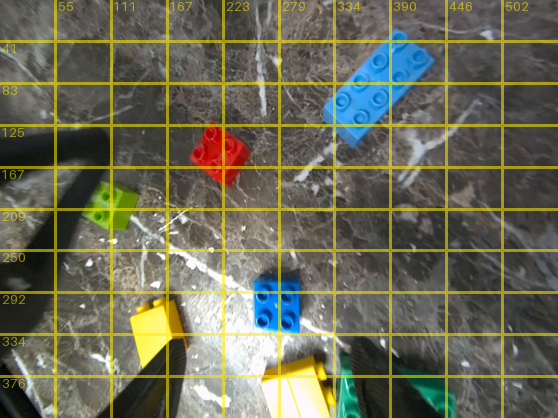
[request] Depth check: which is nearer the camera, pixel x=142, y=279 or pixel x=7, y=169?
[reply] pixel x=7, y=169
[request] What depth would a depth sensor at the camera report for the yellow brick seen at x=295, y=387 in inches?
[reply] 6.2 inches
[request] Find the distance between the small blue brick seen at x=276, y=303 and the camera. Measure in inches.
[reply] 6.2 inches
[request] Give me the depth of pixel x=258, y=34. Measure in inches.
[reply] 7.6 inches
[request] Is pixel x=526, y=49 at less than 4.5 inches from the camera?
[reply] no
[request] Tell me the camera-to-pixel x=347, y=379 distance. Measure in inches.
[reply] 5.8 inches
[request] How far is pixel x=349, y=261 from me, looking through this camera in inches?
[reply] 6.8 inches
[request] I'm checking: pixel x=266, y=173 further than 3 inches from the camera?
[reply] yes
